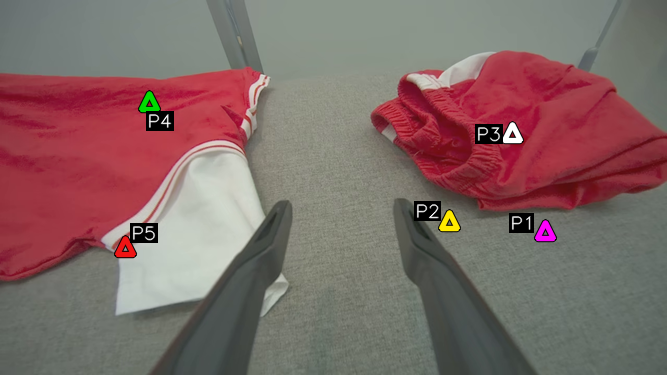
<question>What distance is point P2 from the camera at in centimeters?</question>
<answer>17.4 cm</answer>
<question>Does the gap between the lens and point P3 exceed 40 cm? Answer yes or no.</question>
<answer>No</answer>
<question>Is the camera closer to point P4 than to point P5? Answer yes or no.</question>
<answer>No</answer>
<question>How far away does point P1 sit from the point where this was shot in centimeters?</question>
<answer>16.4 cm</answer>
